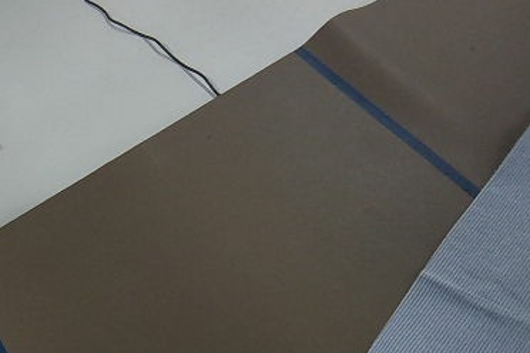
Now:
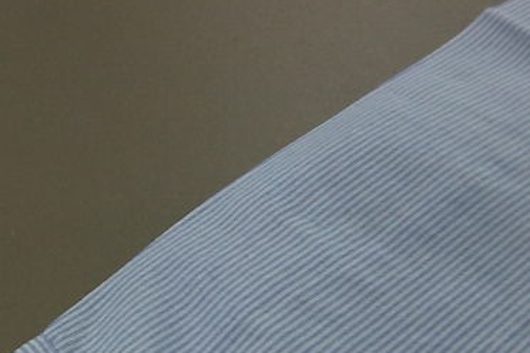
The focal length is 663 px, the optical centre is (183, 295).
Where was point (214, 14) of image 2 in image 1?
[272, 312]
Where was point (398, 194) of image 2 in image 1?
out of view
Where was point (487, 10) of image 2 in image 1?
[422, 273]
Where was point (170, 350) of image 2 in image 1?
out of view
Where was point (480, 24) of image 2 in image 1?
[420, 284]
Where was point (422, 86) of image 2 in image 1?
[398, 339]
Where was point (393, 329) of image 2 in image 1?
out of view
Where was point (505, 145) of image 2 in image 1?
out of view
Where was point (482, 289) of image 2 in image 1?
out of view
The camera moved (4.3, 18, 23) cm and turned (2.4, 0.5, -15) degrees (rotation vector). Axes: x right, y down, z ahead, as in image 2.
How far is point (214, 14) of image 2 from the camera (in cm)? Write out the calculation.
Same point in image 1: (272, 312)
Lens distortion: small
With the camera's turn undone = (272, 312) rotated by (-2.4, -0.5, 15) degrees = (255, 361)
Disparity in y = 361 - 14 = 347 px
Pixels from centre = 361 - 295 = 66 px
Depth = (focal length · move down - pixels from centre · move ahead) / disparity = (663 · 18 - 66 · 23) / 347 = (11934 - 1518) / 347 = 10416 / 347 = 30.0 cm
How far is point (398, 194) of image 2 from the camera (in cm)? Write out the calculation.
Same point in image 1: out of view, so can't triangulate
Depth ≈ 23.9 cm
